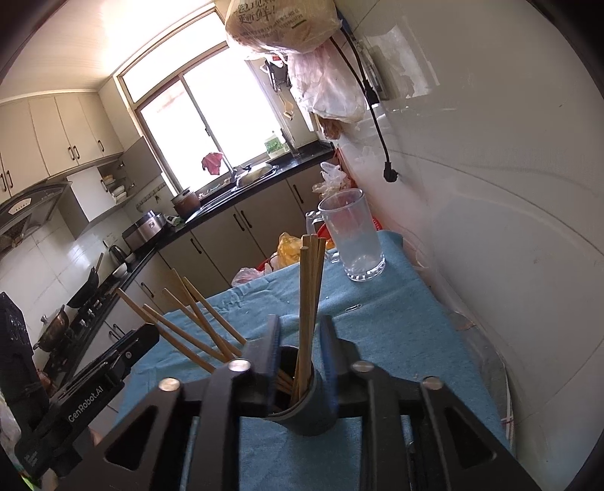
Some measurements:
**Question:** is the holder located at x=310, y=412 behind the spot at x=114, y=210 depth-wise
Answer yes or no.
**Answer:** No

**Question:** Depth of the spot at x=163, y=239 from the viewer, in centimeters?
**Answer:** 153.3 centimeters

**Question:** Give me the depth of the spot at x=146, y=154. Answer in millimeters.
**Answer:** 1597 millimeters

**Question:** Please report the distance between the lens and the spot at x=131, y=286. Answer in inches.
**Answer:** 46.1 inches

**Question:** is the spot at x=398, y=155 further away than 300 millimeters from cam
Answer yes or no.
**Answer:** Yes

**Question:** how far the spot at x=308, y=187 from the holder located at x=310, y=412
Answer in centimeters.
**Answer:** 129.9 centimeters

